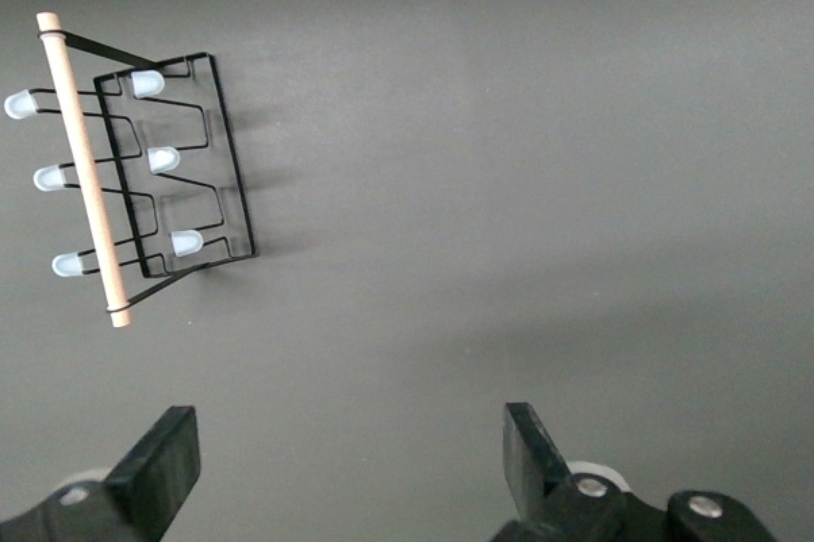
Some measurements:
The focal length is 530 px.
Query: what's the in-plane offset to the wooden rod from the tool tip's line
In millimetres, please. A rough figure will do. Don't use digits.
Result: two hundred thirty-five millimetres left / one hundred eighty-nine millimetres up
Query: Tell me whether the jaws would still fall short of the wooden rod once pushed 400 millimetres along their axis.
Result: no
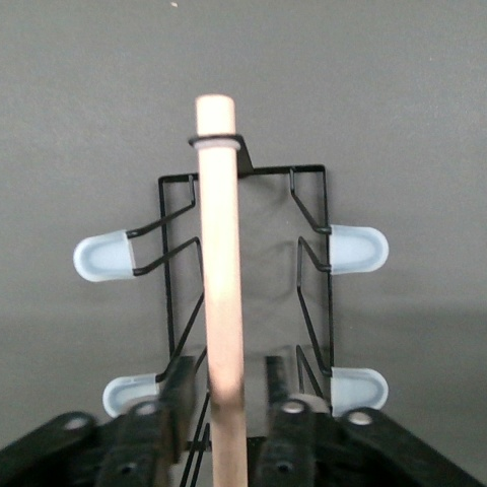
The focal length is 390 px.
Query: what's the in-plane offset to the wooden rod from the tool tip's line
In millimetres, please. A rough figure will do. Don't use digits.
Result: three millimetres left / one hundred nine millimetres up
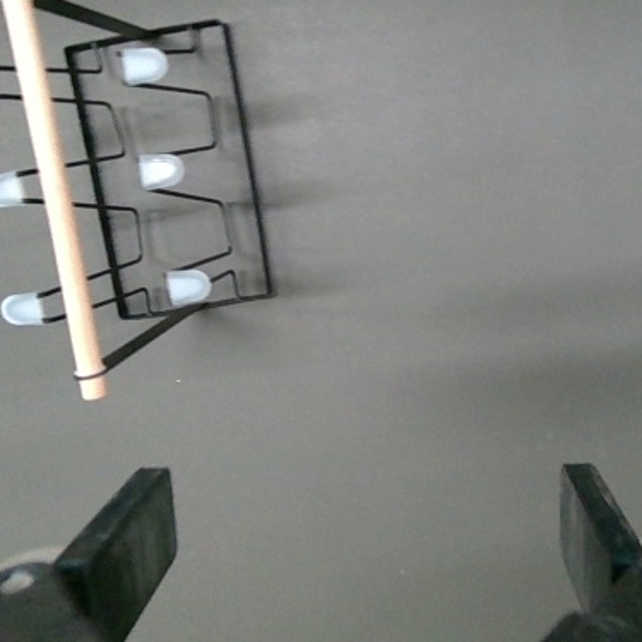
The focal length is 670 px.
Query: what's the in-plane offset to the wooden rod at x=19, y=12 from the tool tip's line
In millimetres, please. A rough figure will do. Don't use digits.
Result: one hundred ninety-seven millimetres left / one hundred seventy-five millimetres up
